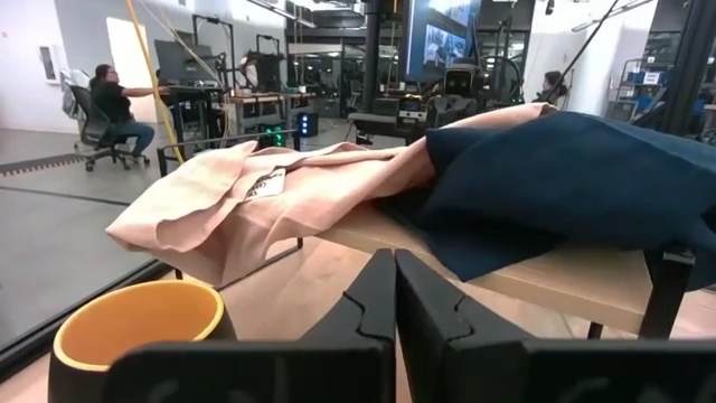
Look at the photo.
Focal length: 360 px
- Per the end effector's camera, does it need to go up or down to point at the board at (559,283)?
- Down.
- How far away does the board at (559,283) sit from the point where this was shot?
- 209 millimeters.
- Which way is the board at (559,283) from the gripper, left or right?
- Right.
